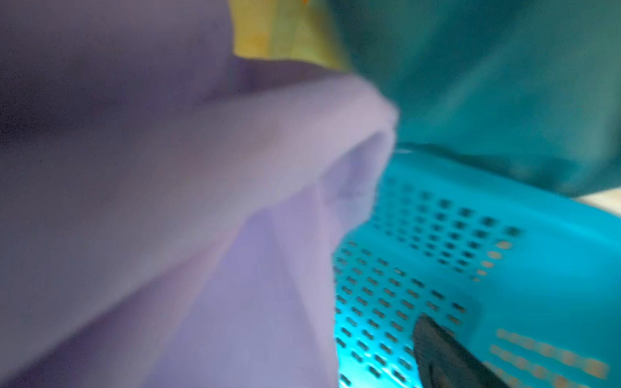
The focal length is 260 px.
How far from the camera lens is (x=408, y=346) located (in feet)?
0.680

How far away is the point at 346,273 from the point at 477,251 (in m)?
0.109

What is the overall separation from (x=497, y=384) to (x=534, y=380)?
5.43 inches

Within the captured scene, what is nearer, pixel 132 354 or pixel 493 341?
pixel 132 354

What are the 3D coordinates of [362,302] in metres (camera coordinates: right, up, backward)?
(0.043, -0.087, -0.229)

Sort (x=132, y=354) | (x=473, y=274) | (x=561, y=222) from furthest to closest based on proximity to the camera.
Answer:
(x=473, y=274)
(x=561, y=222)
(x=132, y=354)

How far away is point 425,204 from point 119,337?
15.5cm

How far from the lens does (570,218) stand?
4.37 inches

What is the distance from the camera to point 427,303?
213mm

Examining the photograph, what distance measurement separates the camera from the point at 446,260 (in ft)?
0.631

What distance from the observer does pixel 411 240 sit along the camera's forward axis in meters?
0.204

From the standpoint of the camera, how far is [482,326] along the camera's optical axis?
0.633 feet

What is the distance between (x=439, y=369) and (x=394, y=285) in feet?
0.480

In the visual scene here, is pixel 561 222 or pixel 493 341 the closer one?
pixel 561 222

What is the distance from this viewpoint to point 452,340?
86 mm

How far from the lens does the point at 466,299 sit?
20.2 cm

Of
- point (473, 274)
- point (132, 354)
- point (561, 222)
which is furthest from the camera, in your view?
point (473, 274)

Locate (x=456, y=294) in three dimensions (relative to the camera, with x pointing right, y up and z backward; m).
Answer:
(0.108, -0.070, -0.205)

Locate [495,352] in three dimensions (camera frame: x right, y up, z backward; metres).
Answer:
(0.120, -0.096, -0.182)

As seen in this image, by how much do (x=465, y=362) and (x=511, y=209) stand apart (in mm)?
74

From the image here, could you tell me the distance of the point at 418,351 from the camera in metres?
0.097
